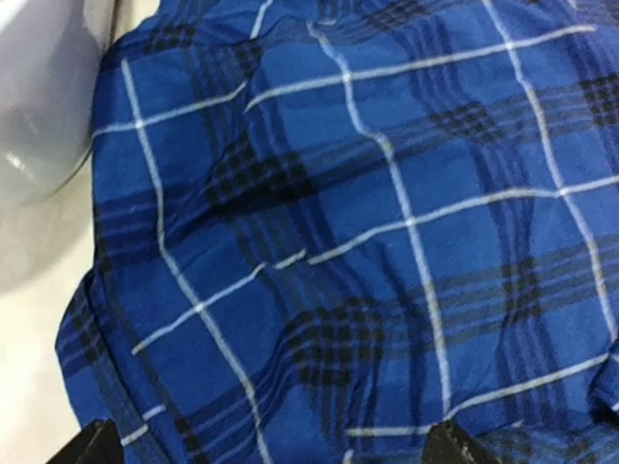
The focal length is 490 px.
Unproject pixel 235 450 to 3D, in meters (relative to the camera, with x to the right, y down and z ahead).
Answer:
(-0.033, 0.105, 0.218)

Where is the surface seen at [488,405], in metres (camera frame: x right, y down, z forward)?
(0.094, 0.091, 0.235)

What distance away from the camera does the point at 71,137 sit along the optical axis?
0.830ft

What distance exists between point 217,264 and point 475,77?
0.651 feet

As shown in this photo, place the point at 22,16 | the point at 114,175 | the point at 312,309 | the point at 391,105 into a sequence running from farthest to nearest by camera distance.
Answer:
the point at 391,105
the point at 114,175
the point at 312,309
the point at 22,16

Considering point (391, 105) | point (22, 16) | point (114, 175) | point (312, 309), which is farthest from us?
point (391, 105)

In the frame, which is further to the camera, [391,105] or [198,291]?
[391,105]

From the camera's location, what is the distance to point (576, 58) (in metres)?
0.290

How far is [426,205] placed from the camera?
0.253 metres

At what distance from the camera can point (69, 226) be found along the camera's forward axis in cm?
27.1

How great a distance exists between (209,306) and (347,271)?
7.2 centimetres

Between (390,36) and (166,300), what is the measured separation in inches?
8.13

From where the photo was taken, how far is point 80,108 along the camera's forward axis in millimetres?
251

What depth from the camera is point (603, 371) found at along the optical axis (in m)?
0.235

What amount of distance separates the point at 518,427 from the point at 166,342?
174 mm

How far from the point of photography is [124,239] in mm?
247

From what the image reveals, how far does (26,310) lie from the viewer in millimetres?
253

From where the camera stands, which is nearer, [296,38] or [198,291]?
[198,291]

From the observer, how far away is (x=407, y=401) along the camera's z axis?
0.731 ft

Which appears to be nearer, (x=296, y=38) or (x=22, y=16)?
(x=22, y=16)

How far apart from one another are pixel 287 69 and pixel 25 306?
0.679ft

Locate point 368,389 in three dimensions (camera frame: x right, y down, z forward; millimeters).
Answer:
(27, 71, 212)

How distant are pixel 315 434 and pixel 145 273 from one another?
120 millimetres
